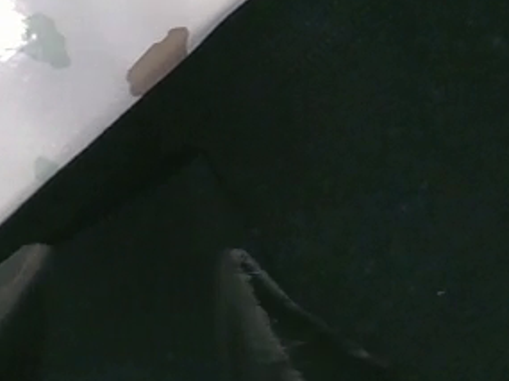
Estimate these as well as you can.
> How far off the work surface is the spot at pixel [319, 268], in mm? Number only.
0
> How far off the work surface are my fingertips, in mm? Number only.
40
